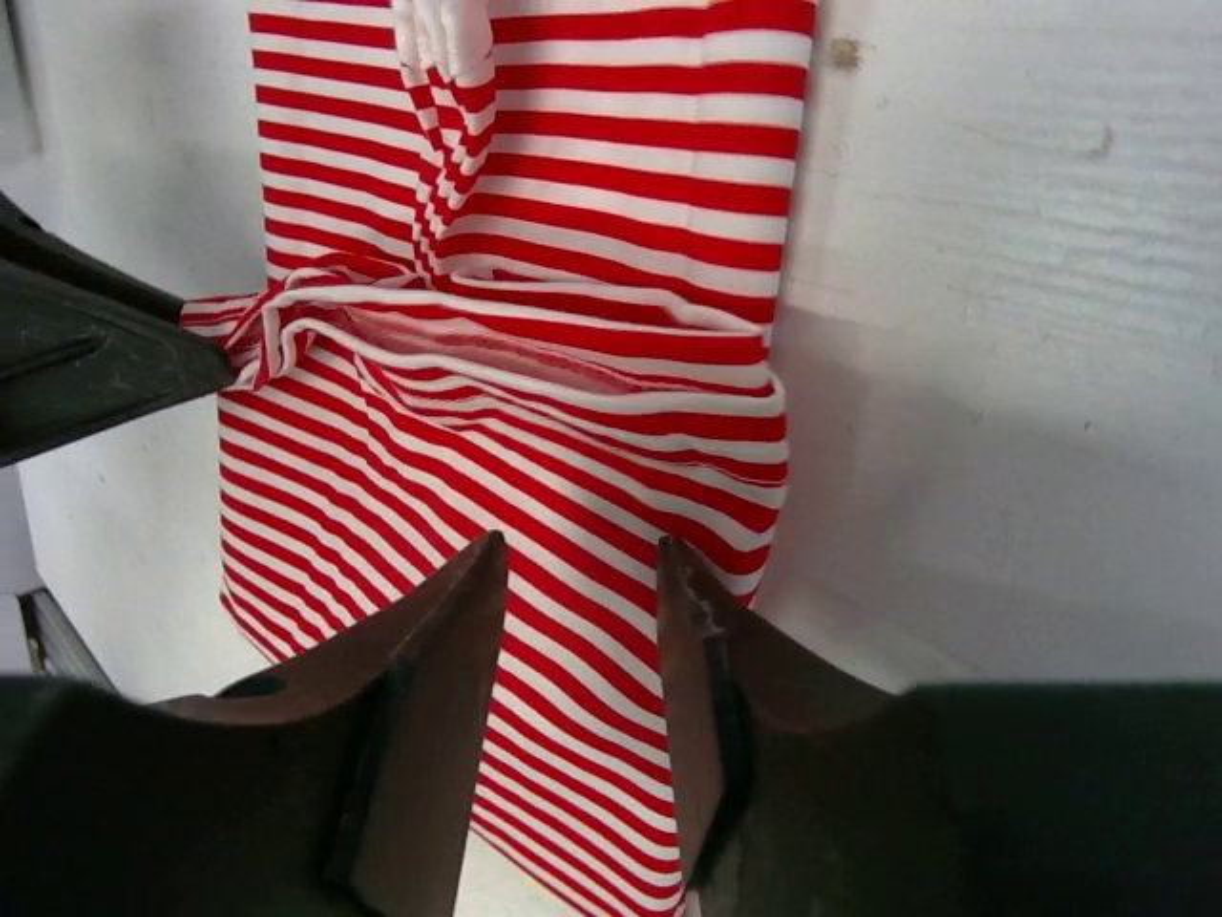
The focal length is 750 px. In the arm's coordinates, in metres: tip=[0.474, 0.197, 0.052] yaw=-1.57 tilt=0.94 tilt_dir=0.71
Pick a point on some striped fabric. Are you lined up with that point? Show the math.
Striped fabric: at (527, 195)
Where the gripper would land if lowered vertically: (636, 533)
Error right in the image ≈ -0.033 m
Error up in the image ≈ 0.072 m
Image right, in the arm's axes = (cos(yaw), sin(yaw)) = (cos(-1.57), sin(-1.57)) = (0.001, -1.000)
Image up, in the arm's axes = (-sin(yaw), cos(yaw)) = (1.000, 0.001)
Move = error right × image right + error up × image up = -0.033 × (0.001, -1.000) + 0.072 × (1.000, 0.001) = (0.072, 0.033) m
Goal = tip + move = (0.474, 0.197) + (0.072, 0.033) = (0.546, 0.230) m
Length of the move = √(0.072² + 0.033²) = 0.079 m
Lined up (within 0.02 m)? 0.079 ≥ 0.02, so no
